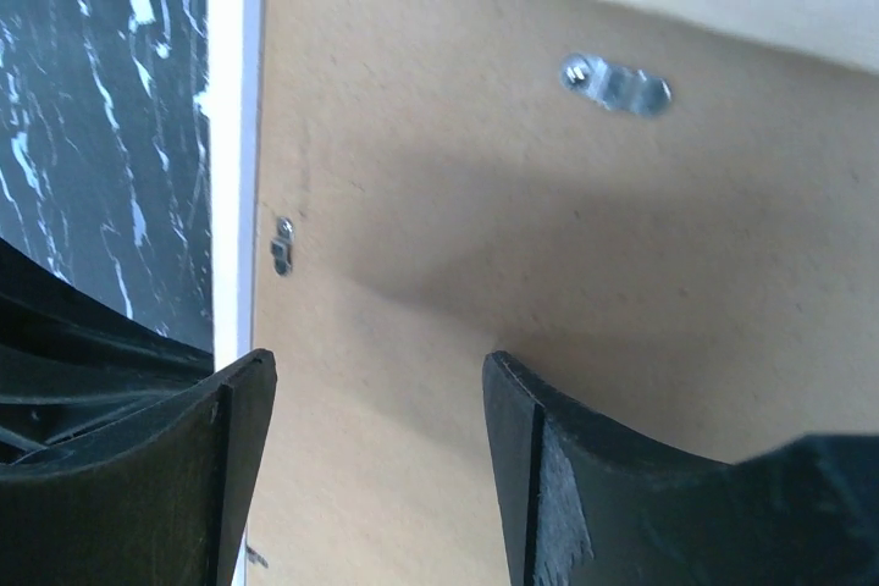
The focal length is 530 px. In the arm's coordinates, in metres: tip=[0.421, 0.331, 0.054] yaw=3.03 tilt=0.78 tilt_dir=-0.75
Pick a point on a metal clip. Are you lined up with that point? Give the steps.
Metal clip: pixel (624, 88)
Spot straight below the gripper: (421, 330)
Offset right in the picture ~ 0.049 m
Offset up in the picture ~ 0.072 m
Picture right, in the arm's axes = (cos(yaw), sin(yaw)) = (cos(3.03), sin(3.03)) = (-0.994, 0.111)
Picture up, in the arm's axes = (-sin(yaw), cos(yaw)) = (-0.111, -0.994)
Move = offset right * picture right + offset up * picture up = 0.049 * (-0.994, 0.111) + 0.072 * (-0.111, -0.994) = (-0.057, -0.066) m
New position = tip + move = (0.421, 0.331) + (-0.057, -0.066) = (0.364, 0.265) m
Length of the move = sqrt((-0.057)**2 + (-0.066)**2) = 0.087 m
Lined up (within 0.02 m)? 0.087 >= 0.02, so no
